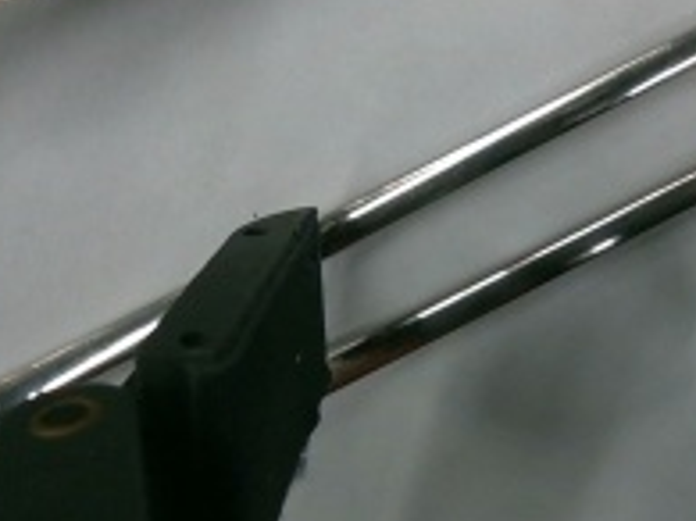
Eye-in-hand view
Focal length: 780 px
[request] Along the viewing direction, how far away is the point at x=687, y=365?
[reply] Roughly 11.1 cm.
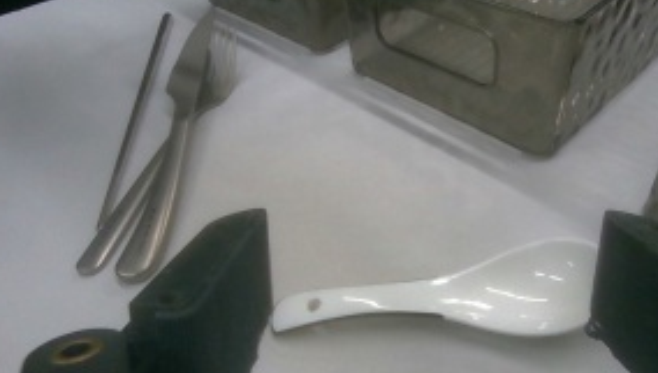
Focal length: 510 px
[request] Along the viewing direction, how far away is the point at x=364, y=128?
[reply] Roughly 29.8 cm.
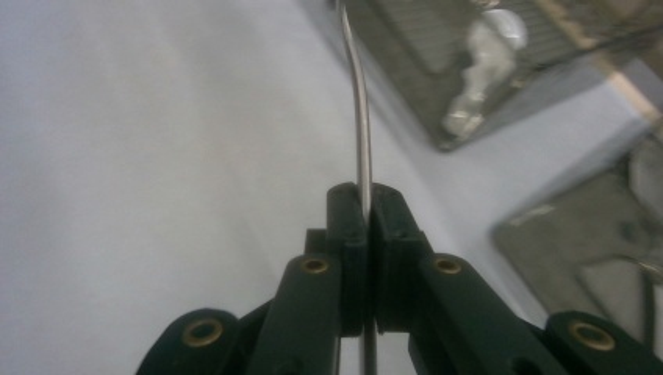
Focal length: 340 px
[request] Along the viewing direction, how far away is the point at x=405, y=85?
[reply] Roughly 21.9 cm.
